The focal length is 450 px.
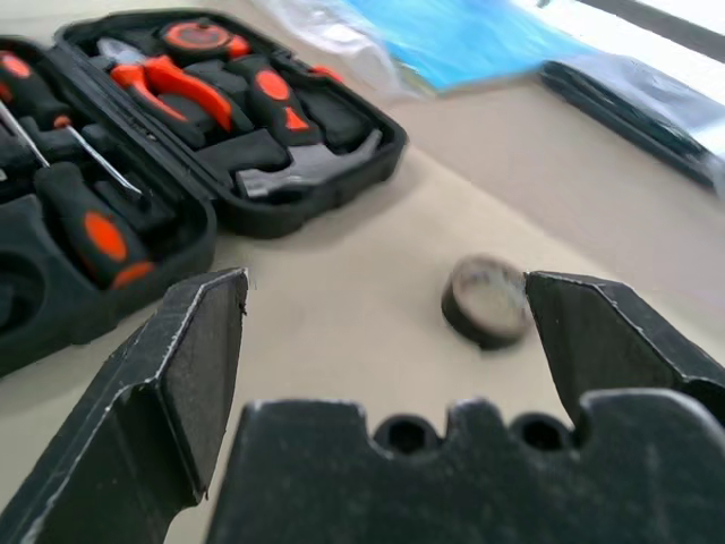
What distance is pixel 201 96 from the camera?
0.302m

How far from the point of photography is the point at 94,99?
0.884 feet

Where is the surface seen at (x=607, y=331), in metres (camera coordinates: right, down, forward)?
(0.041, 0.010, 0.073)

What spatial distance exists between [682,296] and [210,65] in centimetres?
36.2

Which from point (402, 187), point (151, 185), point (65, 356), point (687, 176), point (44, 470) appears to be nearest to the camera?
point (44, 470)

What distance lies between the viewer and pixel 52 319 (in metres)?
0.175

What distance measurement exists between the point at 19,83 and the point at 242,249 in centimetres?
17.8

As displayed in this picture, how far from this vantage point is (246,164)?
26.3 centimetres

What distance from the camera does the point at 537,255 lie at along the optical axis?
0.937 ft

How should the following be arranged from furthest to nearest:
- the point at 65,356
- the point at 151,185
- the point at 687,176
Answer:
the point at 687,176, the point at 151,185, the point at 65,356

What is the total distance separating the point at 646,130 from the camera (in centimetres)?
41.2

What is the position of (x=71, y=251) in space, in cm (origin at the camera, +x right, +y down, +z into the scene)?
(-12.8, -0.8, 20.1)

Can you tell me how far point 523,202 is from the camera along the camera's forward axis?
324mm

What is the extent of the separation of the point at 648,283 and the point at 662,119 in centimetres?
20.9

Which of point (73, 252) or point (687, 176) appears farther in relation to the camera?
point (687, 176)

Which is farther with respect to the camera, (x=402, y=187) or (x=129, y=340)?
(x=402, y=187)

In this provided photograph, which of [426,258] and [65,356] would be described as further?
[426,258]

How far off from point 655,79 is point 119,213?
54.6 cm

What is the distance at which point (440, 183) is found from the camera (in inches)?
12.62

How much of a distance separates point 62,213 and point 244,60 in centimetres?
19.2

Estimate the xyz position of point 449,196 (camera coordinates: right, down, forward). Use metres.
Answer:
(0.064, -0.050, 0.312)

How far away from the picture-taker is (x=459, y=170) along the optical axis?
337 millimetres

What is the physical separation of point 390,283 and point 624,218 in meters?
0.205
